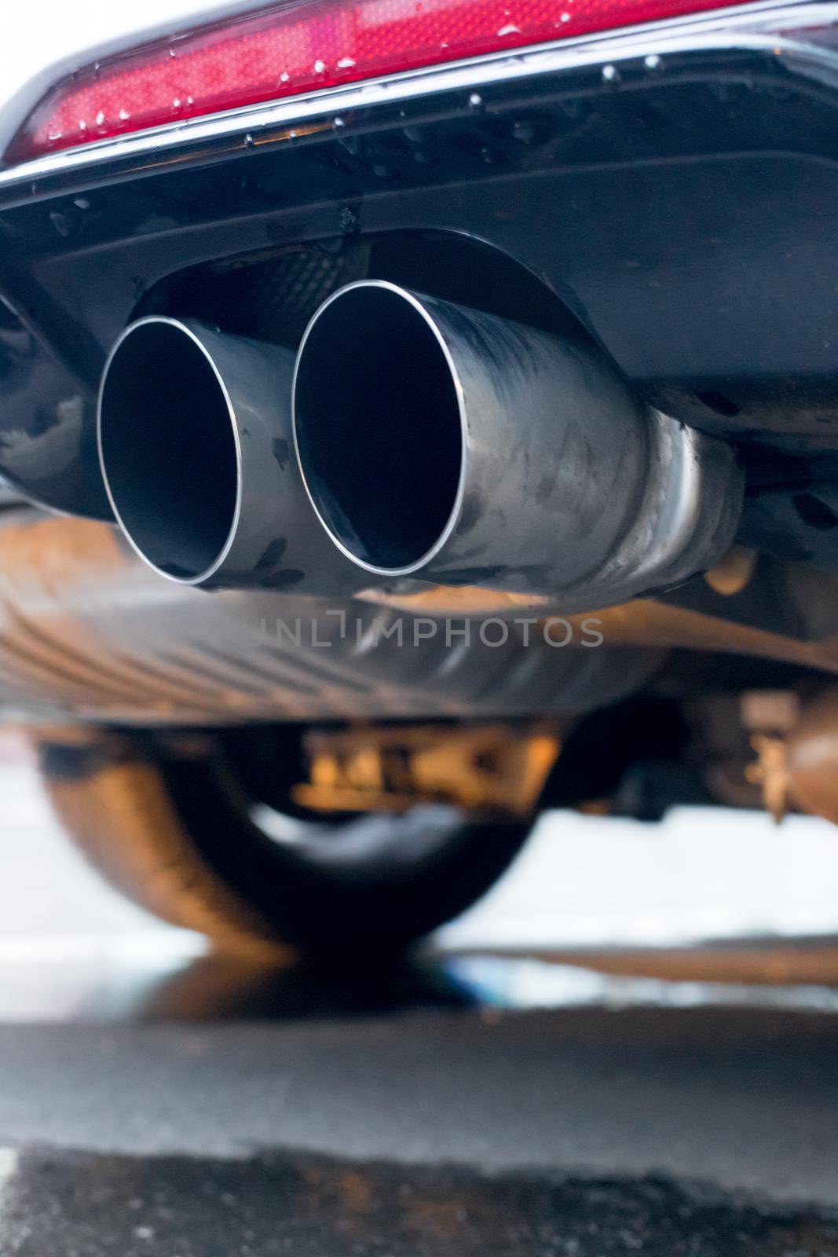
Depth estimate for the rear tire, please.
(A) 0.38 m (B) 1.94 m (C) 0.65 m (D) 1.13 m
(B) 1.94 m
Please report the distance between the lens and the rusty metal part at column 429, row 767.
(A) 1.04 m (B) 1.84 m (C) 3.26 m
(B) 1.84 m
